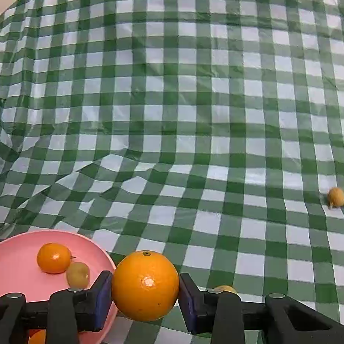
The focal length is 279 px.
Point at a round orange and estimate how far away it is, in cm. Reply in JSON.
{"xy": [145, 286], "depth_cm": 12.3}
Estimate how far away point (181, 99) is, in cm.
47.5
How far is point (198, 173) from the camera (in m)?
0.441
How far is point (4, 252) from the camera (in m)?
0.322
